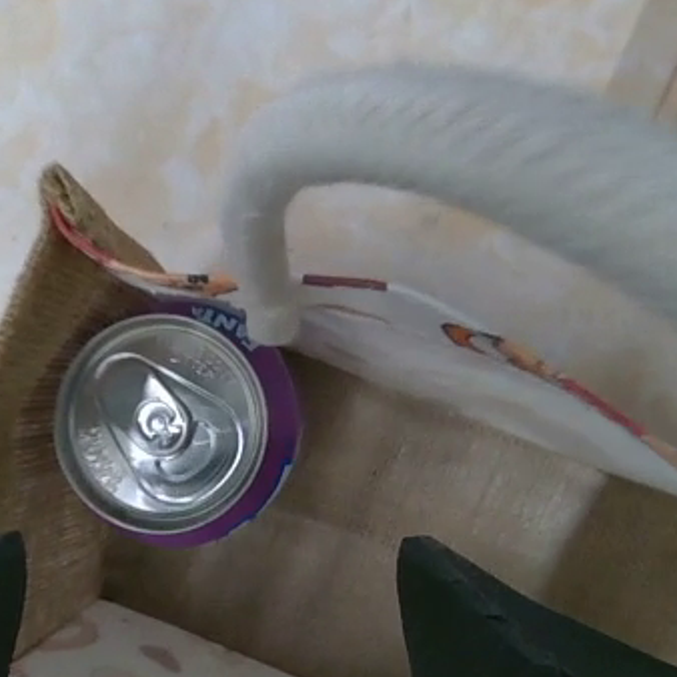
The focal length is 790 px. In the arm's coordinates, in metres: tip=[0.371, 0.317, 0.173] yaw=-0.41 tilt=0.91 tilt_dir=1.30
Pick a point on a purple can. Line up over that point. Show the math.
Purple can: at (173, 427)
Going straight down, the gripper lands at: (247, 517)
Offset right in the image ≈ -0.016 m
Offset up in the image ≈ 0.022 m
Image right, in the arm's axes = (cos(yaw), sin(yaw)) = (cos(-0.41), sin(-0.41)) = (0.917, -0.399)
Image up, in the arm's axes = (-sin(yaw), cos(yaw)) = (0.399, 0.917)
Move = offset right · image right + offset up · image up = -0.016 · (0.917, -0.399) + 0.022 · (0.399, 0.917) = (-0.006, 0.027) m
Target = tip + move = (0.371, 0.317) + (-0.006, 0.027) = (0.365, 0.344) m
Length of the move = √((-0.006)² + 0.027²) = 0.028 m
Lined up already (within 0.02 m)? 0.028 ≥ 0.02, so no
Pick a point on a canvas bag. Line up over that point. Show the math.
Canvas bag: at (533, 517)
Going straight down, the gripper lands at: (247, 517)
Offset right in the image ≈ 0.093 m
Offset up in the image ≈ -0.006 m
Image right, in the arm's axes = (cos(yaw), sin(yaw)) = (cos(-0.41), sin(-0.41)) = (0.917, -0.399)
Image up, in the arm's axes = (-sin(yaw), cos(yaw)) = (0.399, 0.917)
Move = offset right · image right + offset up · image up = 0.093 · (0.917, -0.399) + (-0.006) · (0.399, 0.917) = (0.083, -0.043) m
Target = tip + move = (0.371, 0.317) + (0.083, -0.043) = (0.454, 0.274) m
Length of the move = √(0.083² + (-0.043)²) = 0.093 m
Lined up already (within 0.02 m)? 0.093 ≥ 0.02, so no
